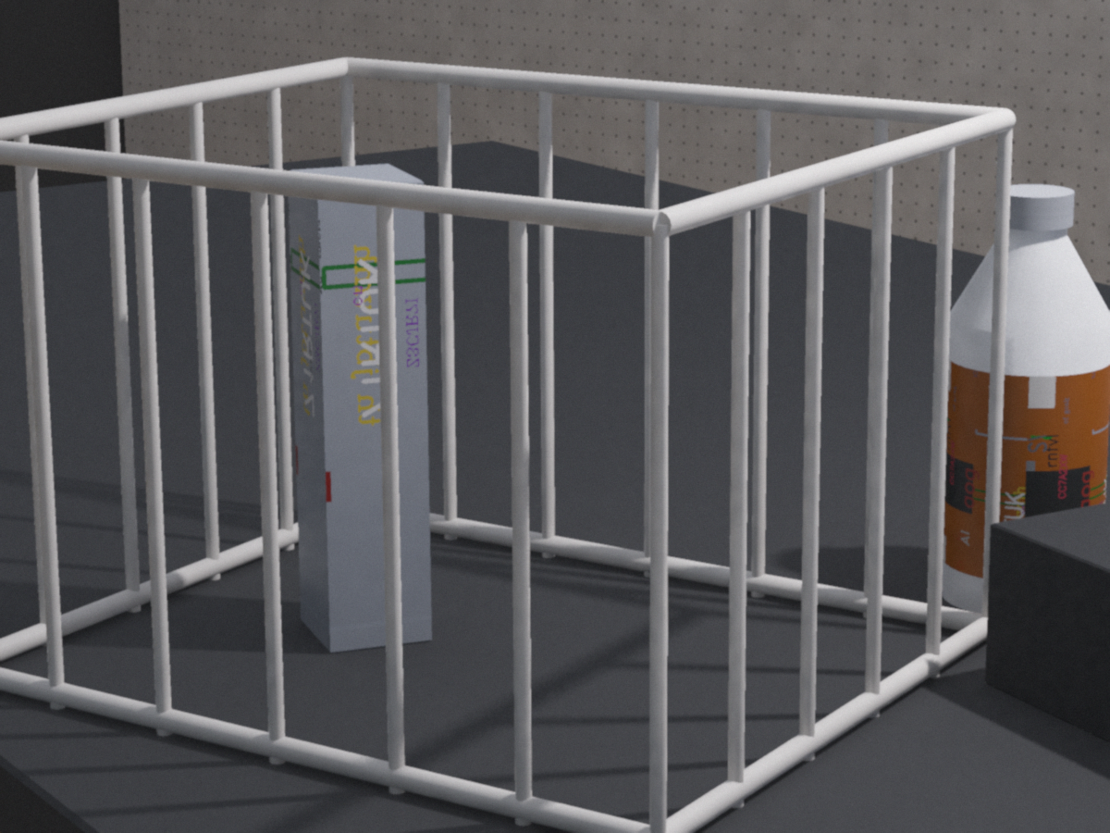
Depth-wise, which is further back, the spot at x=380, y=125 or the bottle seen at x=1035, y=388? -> The spot at x=380, y=125.
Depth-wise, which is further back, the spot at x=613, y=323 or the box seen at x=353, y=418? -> The spot at x=613, y=323.
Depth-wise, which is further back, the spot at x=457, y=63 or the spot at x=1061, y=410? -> The spot at x=457, y=63.
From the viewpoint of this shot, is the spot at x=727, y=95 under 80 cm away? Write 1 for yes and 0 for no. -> 0
